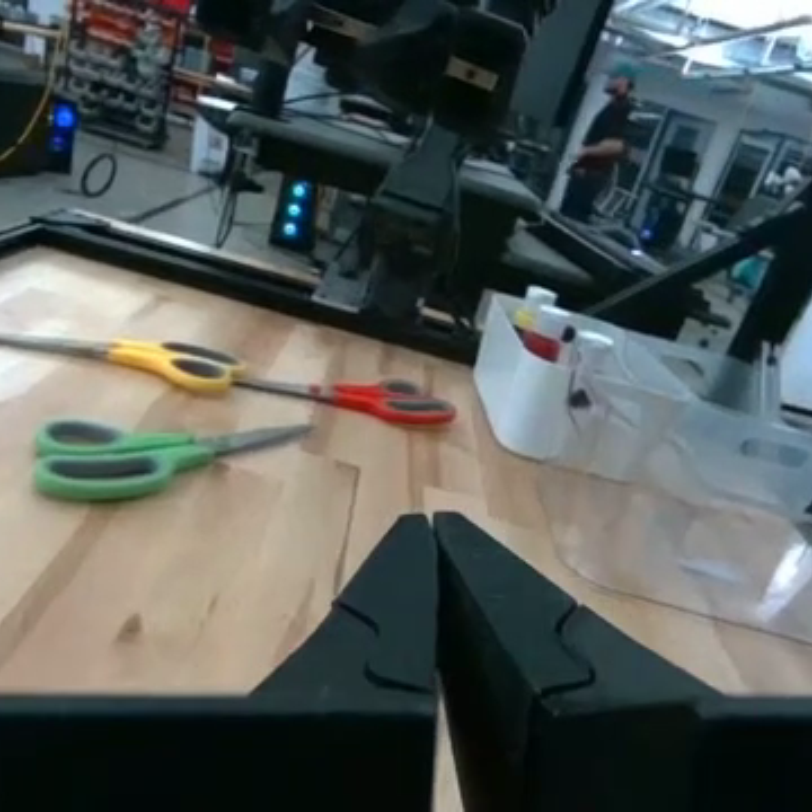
Left of the end effector or right of it, where's the green scissors?
Left

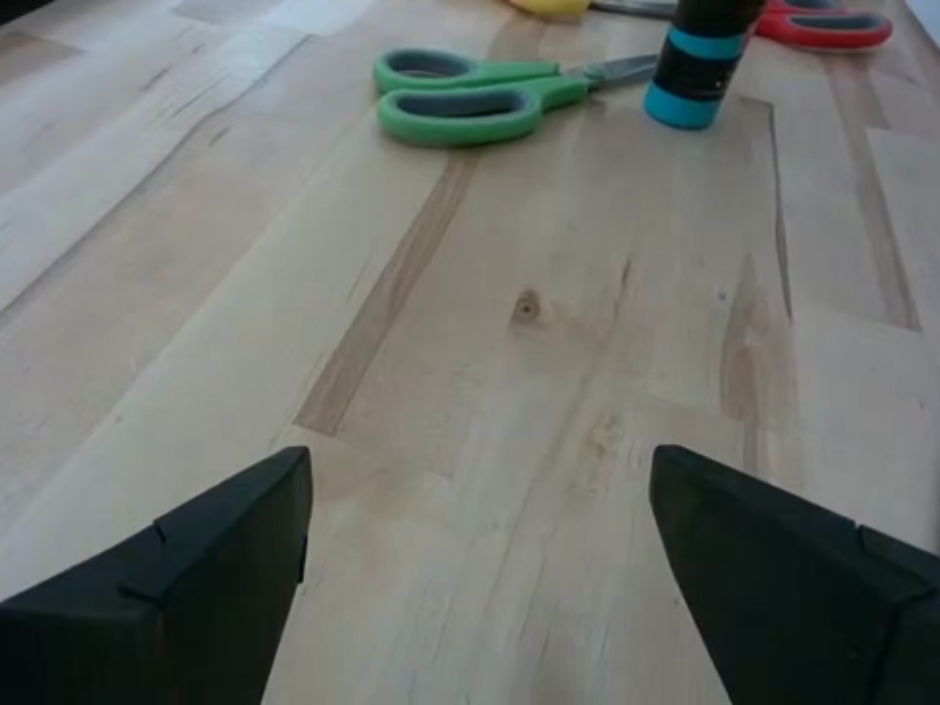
Left of the end effector or right of it, where's the teal paint bottle?
Right

